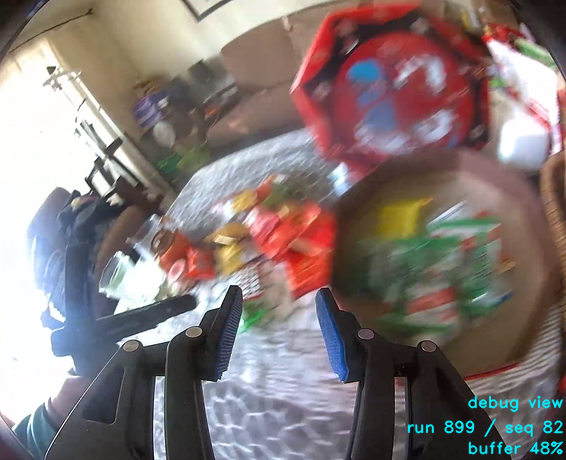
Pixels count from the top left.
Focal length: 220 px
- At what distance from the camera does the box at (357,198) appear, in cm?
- 25.0 cm.
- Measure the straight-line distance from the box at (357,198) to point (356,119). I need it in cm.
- 9.9 cm.
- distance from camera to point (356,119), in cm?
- 22.5 cm.
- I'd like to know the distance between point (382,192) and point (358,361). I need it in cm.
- 24.9 cm.
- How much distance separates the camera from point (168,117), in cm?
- 150.5 cm.
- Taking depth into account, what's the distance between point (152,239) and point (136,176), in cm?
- 151.0 cm.
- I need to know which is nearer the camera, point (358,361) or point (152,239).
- Point (358,361).
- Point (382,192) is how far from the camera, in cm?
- 26.3 cm.
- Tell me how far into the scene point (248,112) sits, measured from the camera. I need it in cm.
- 103.8 cm.
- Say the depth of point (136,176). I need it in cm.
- 148.9 cm.
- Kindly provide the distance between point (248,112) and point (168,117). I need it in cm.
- 97.6 cm.
